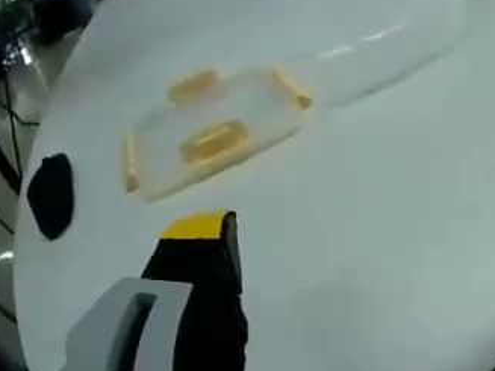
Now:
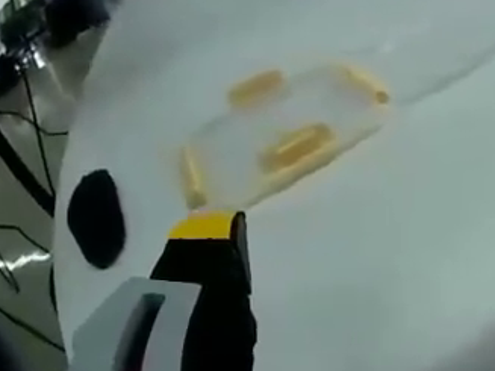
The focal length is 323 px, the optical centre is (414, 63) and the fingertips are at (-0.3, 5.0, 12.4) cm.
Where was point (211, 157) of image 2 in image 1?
[146, 145]
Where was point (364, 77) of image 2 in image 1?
[289, 82]
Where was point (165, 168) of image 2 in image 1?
[112, 155]
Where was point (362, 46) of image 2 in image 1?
[302, 53]
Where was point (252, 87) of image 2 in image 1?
[189, 85]
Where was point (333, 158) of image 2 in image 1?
[253, 154]
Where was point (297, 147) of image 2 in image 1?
[214, 142]
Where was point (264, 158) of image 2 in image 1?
[185, 149]
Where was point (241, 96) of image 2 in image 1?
[180, 93]
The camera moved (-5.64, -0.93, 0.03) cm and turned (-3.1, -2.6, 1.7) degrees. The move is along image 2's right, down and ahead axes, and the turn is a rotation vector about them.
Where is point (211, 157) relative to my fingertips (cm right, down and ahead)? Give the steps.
In image 1: (146, 145)
Lens distortion: too large to triangulate
Depth by eye ≈ 23.6 cm
Right of the camera ≈ -18.0 cm
Down from the camera ≈ 8.3 cm
From the fingertips = (right, down, depth) - fingertips = (-18.0, 8.3, 23.6) - (-0.3, 5.0, 12.4) = (-17.7, 3.3, 11.2) cm
Between the fingers? no
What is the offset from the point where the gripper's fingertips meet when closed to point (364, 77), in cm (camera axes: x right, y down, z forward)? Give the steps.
In image 1: (289, 82)
Lens distortion: too large to triangulate
Depth by eye ≈ 30.4 cm
Right of the camera = (x - centre x) · depth / focal length = (364 - 414) · 30.4 / 323 = -4.7 cm
Down from the camera = (y - centre y) · depth / focal length = (77 - 63) · 30.4 / 323 = 1.3 cm
From the fingertips = (right, down, depth) - fingertips = (-4.7, 1.3, 30.4) - (-0.3, 5.0, 12.4) = (-4.4, -3.7, 18.0) cm
Between the fingers? no
